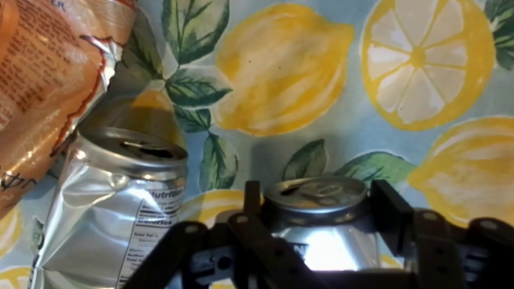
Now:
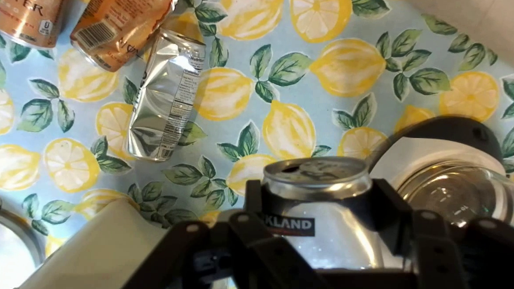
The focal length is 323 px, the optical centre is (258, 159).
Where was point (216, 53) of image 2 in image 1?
[212, 164]
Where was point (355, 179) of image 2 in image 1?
moved
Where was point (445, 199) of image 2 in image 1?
out of view
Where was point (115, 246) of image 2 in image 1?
out of view
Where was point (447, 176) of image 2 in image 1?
out of view
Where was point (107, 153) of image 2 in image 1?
out of view
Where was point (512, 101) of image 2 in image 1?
out of view
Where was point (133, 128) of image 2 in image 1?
out of view
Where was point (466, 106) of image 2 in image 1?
out of view
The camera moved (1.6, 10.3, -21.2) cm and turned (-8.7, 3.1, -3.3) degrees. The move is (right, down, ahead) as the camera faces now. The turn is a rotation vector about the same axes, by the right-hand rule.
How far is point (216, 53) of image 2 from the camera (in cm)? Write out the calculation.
Same point in image 1: (212, 164)
Lens distortion: small
With the camera's turn undone = (212, 164) rotated by (8.7, -3.1, 3.3) degrees = (195, 111)
Disparity in y = 111 - 53 = 58 px
Pixels from centre = 111 - 159 = -48 px
Depth = (focal length · move down - pixels from centre · move ahead) / disparity = (323 · 10.3 - (-48) · (-21.2)) / 58 = (3326.9 - 1017.6) / 58 = 2309.3 / 58 = 39.8 cm
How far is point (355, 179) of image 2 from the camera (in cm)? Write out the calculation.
Same point in image 1: it moved, so can't triangulate
Depth by eye ≈ 14.3 cm
